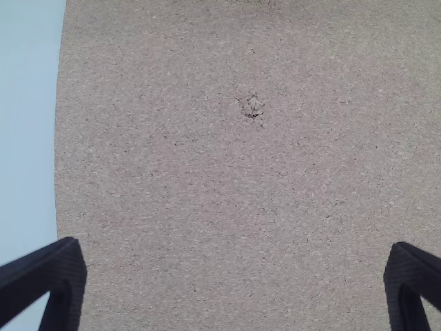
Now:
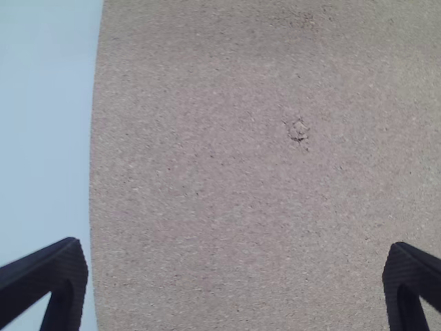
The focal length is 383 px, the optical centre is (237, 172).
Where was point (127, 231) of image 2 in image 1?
[89, 212]
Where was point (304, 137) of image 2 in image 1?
[259, 113]
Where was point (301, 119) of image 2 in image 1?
[256, 95]
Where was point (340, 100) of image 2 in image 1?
[297, 73]
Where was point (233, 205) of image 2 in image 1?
[187, 185]
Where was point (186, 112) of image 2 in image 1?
[141, 94]
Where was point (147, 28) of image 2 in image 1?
[106, 15]
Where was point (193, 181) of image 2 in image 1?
[148, 161]
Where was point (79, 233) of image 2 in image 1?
[47, 216]
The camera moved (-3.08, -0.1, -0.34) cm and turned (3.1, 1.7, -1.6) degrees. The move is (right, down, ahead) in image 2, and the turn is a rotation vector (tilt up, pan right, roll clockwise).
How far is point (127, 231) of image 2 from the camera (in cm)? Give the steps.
Same point in image 1: (89, 212)
Lens distortion: too large to triangulate
Depth ≈ 20.4 cm
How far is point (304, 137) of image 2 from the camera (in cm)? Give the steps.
Same point in image 1: (259, 113)
Lens distortion: small
With the camera's turn undone = (259, 113) rotated by (-3.1, -1.7, 1.6) degrees = (249, 135)
Disparity in x = 249 - 304 = -55 px
Pixels from centre = 249 - 237 = 12 px
Depth = (focal length · move right - pixels from centre · move ahead) / disparity = (383 · (-3.08) - 12 · (-0.34)) / (-55) = (-1179.64 - (-4.08)) / (-55) = -1175.56 / (-55) = 21.4 cm
